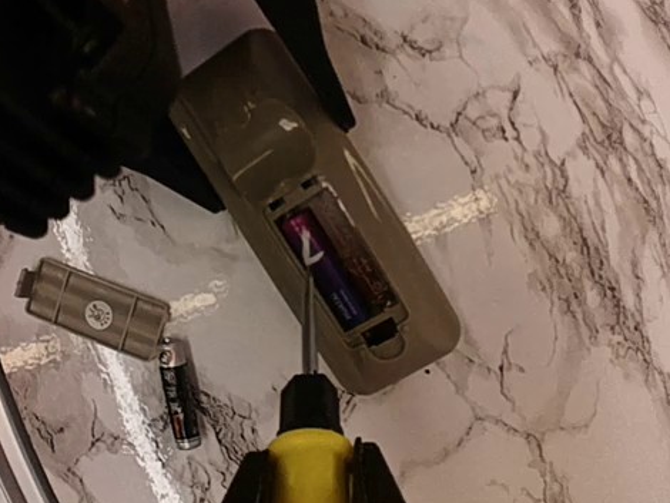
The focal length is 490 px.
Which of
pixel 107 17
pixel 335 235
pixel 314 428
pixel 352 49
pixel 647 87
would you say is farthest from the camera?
pixel 647 87

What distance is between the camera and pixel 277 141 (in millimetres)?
152

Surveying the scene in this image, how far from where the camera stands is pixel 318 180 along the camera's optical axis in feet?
0.511

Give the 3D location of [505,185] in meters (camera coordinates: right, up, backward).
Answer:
(0.074, 0.027, -0.203)

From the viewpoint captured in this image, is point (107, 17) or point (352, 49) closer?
point (107, 17)

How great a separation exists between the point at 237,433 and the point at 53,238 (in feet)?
0.343

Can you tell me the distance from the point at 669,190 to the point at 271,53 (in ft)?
0.708

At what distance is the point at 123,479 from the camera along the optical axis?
17.0 cm

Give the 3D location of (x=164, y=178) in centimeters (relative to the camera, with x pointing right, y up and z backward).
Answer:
(-5.4, 2.3, -14.9)

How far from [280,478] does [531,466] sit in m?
0.164

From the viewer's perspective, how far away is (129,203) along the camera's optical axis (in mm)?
176

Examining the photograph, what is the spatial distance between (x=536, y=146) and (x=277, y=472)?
0.181 meters

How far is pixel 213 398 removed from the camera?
17.9cm

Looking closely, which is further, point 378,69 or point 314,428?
point 378,69

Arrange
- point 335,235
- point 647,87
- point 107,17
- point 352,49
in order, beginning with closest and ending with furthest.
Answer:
point 107,17
point 335,235
point 352,49
point 647,87

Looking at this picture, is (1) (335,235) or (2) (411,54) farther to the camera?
(2) (411,54)

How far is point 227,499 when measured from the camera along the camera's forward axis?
0.073 meters

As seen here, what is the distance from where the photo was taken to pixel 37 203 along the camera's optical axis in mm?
53

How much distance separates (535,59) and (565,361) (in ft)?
0.463

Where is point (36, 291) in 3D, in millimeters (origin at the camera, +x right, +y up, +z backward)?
(-115, -17, -166)

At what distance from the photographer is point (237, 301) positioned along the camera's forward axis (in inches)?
7.15

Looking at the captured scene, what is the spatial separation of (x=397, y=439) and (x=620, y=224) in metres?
0.147

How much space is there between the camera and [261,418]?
182 mm
